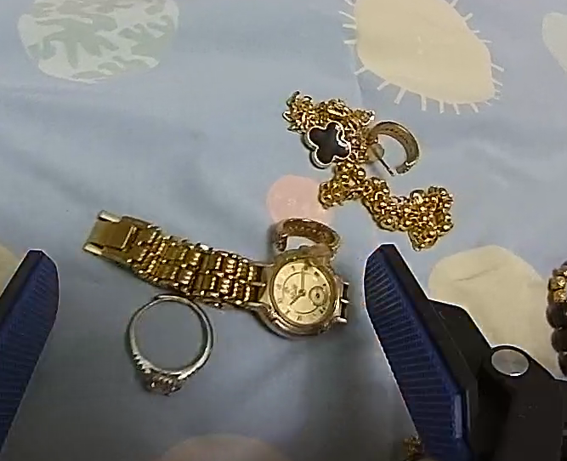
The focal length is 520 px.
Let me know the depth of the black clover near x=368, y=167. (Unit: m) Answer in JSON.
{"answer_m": 0.157}
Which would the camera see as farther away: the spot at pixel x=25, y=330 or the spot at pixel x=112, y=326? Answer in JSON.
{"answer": "spot at pixel x=112, y=326"}
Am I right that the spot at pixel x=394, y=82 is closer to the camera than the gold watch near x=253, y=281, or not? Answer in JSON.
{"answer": false}
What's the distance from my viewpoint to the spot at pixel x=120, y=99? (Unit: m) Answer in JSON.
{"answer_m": 0.143}
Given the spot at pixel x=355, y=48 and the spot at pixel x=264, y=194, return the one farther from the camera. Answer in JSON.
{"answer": "spot at pixel x=355, y=48"}
